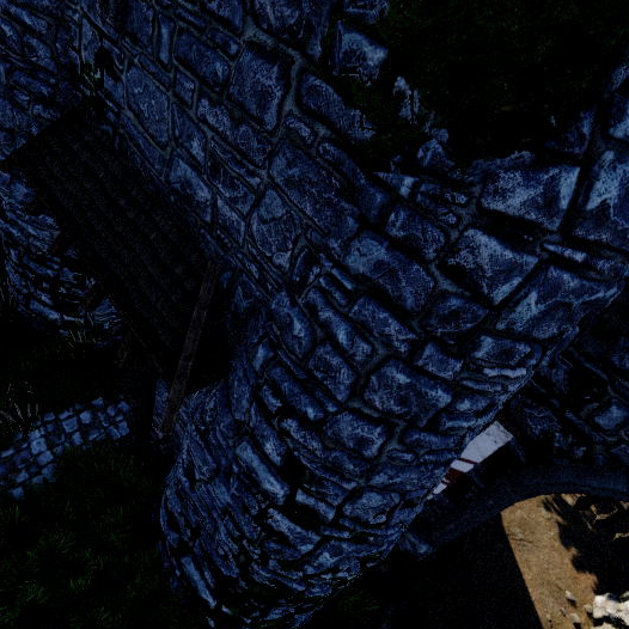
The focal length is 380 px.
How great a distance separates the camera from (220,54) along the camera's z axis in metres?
3.92

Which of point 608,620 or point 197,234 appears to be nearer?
point 197,234

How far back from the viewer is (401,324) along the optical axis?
3275 millimetres

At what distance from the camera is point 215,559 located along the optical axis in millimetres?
6605

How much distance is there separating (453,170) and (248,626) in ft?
27.6

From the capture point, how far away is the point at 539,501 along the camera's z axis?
1253 cm

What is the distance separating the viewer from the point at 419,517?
8979 millimetres

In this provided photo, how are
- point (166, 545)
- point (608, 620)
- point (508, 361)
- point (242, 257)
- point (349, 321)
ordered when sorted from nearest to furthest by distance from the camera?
point (508, 361)
point (349, 321)
point (242, 257)
point (166, 545)
point (608, 620)

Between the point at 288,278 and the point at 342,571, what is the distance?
416 centimetres

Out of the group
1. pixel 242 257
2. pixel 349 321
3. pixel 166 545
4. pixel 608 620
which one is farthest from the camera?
pixel 608 620

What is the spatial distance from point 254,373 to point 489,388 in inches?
107

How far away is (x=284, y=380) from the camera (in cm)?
430

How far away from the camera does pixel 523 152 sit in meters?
2.37

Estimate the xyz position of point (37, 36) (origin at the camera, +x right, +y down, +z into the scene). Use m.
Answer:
(-4.70, -4.75, 6.50)

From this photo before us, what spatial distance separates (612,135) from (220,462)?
18.1 feet

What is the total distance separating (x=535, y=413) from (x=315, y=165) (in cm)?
542

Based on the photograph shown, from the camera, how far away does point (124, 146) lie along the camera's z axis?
613cm

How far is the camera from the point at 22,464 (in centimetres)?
854

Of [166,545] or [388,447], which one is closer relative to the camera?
[388,447]

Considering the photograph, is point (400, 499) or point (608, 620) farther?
point (608, 620)

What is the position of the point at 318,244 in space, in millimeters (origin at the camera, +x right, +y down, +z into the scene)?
(47, -712, 3819)

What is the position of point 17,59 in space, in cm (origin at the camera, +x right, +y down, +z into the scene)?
(-528, -456, 683)

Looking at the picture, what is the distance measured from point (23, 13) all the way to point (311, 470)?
8.47 meters
